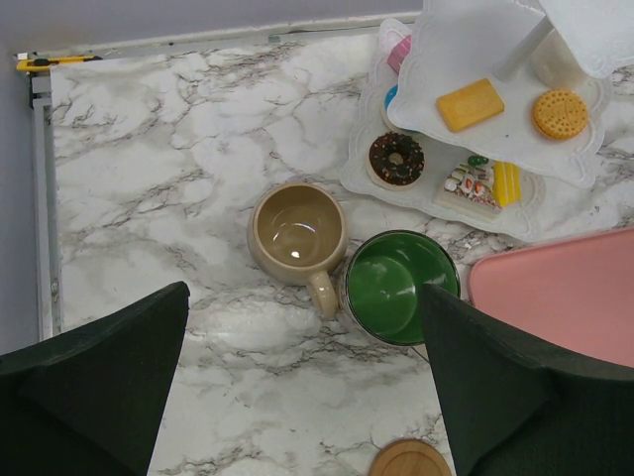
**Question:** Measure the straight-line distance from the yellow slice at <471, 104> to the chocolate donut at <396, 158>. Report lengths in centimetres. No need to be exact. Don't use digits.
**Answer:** Twelve centimetres

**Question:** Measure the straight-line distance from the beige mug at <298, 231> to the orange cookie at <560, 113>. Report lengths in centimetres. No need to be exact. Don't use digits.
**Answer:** Twenty-eight centimetres

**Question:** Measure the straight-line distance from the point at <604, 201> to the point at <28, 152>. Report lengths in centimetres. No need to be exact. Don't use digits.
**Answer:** Seventy-two centimetres

